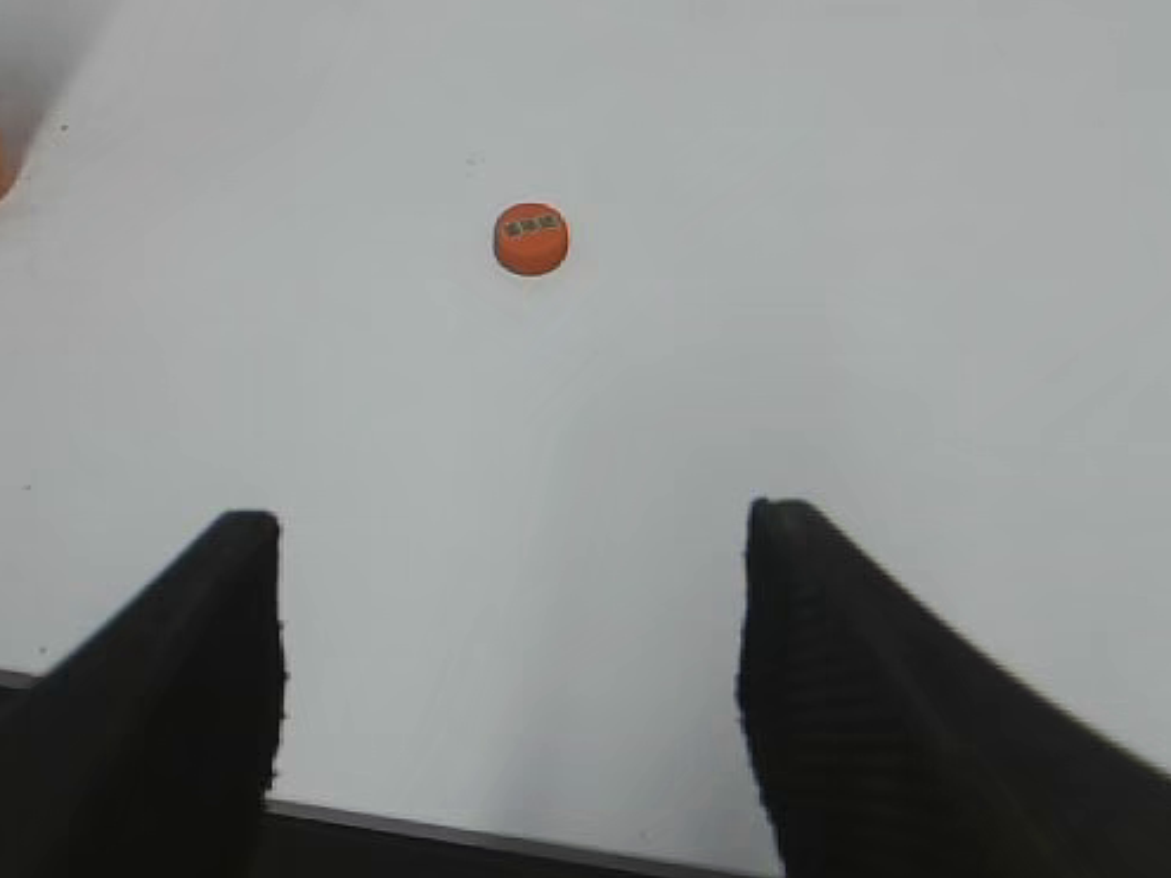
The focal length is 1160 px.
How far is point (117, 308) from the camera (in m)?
0.43
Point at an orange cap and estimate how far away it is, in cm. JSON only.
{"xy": [531, 240], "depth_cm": 44.0}
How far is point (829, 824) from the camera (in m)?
0.10
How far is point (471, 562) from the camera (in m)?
0.37
